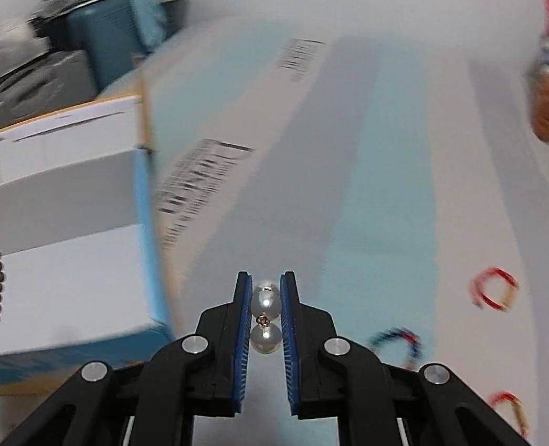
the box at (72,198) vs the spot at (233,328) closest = spot at (233,328)
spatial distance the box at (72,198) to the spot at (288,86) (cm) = 58
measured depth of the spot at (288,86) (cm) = 75
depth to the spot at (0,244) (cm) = 36
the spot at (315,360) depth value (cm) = 8
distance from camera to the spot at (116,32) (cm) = 80
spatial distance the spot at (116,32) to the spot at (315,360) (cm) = 109
